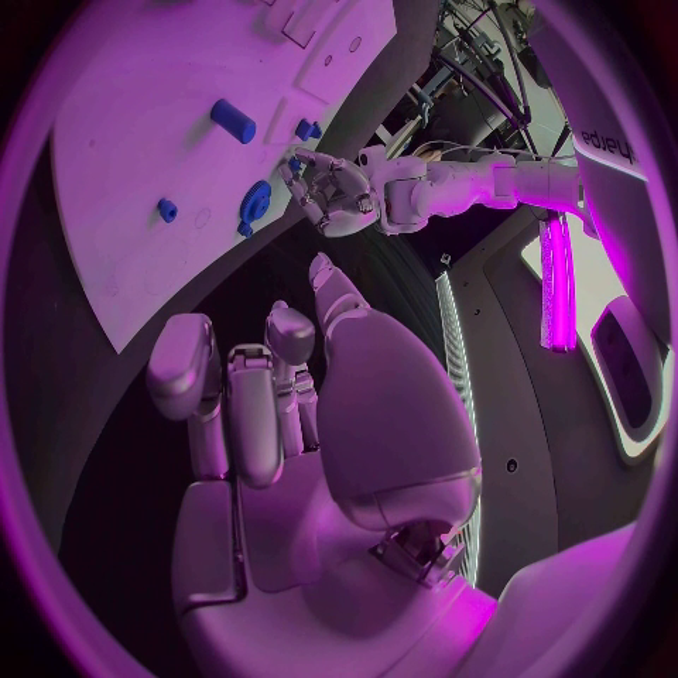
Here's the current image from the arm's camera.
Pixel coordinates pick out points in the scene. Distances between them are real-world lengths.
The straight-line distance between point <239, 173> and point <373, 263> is 144 centimetres.
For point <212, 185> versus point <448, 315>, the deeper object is point <448, 315>.
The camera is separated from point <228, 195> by 19 centimetres.
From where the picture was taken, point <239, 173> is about 18 centimetres away.
